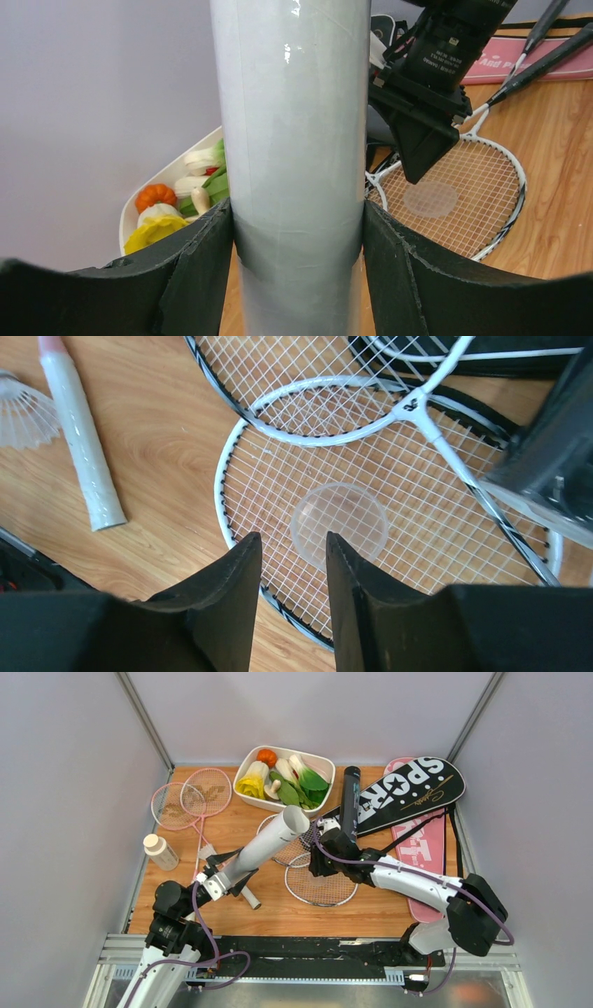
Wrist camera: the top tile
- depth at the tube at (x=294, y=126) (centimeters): 10
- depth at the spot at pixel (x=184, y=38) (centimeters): 67
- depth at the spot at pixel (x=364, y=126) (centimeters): 11
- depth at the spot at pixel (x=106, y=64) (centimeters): 58
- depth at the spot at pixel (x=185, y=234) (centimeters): 10
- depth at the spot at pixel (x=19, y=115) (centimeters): 51
